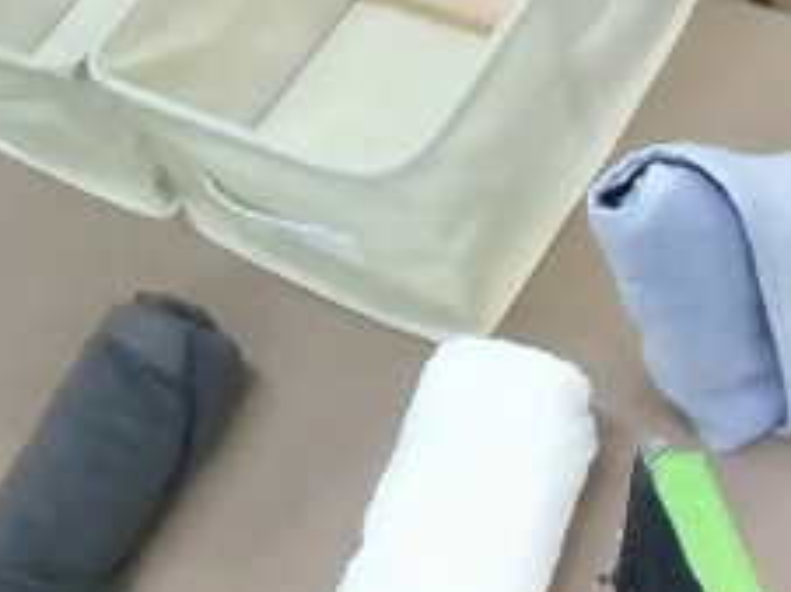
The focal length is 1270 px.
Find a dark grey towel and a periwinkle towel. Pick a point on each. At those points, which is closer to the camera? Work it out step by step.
Dark grey towel: pixel (148, 397), depth ≈ 61.7 cm
Periwinkle towel: pixel (778, 274), depth ≈ 47.0 cm
Comparison: 47.0 < 61.7
Closer to the camera: periwinkle towel
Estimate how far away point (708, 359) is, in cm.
50.9
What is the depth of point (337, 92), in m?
0.79
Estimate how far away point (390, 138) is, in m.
0.75
